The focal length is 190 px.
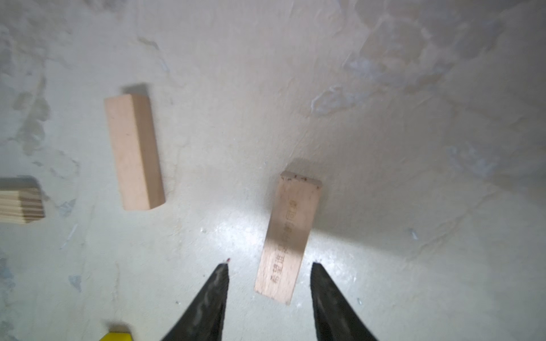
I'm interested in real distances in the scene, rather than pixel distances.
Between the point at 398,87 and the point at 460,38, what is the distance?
32 mm

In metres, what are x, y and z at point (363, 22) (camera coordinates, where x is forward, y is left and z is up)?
(0.103, -0.050, 0.073)

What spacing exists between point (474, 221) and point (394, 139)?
5.9 cm

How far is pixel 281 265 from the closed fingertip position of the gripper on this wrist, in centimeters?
2.5

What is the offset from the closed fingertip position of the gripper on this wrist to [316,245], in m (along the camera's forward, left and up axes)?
(0.031, -0.031, 0.003)

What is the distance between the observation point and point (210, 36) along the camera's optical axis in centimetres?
12.3

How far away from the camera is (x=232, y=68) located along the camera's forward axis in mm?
123

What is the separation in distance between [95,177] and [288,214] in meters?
0.168

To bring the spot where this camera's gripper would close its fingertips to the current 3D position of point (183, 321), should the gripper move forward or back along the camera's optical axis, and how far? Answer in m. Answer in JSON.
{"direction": "back", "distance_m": 0.033}

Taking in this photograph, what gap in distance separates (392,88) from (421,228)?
7.6 centimetres

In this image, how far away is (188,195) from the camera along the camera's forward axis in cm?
14.4

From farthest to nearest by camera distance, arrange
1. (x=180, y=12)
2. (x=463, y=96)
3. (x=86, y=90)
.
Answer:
(x=86, y=90) > (x=180, y=12) > (x=463, y=96)

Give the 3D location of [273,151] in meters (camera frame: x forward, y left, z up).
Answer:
(0.124, -0.002, 0.010)

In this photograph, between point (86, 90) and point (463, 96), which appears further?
point (86, 90)

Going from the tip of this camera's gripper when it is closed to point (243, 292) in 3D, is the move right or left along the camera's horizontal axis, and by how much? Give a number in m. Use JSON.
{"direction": "left", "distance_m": 0.019}

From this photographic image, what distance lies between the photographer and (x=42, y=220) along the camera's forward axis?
18.7 cm

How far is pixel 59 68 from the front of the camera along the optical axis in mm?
156

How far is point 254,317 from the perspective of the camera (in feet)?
0.475

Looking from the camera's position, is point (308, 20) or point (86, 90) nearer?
point (308, 20)

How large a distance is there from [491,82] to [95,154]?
0.264 metres

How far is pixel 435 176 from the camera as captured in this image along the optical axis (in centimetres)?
10.5

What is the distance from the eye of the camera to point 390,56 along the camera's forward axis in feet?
0.335

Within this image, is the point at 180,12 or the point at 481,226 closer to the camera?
the point at 481,226

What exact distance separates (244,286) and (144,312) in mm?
104

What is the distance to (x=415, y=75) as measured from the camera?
3.97 inches

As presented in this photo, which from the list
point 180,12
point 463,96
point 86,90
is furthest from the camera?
point 86,90

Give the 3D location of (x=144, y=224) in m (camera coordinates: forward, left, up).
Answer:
(0.158, 0.103, -0.044)
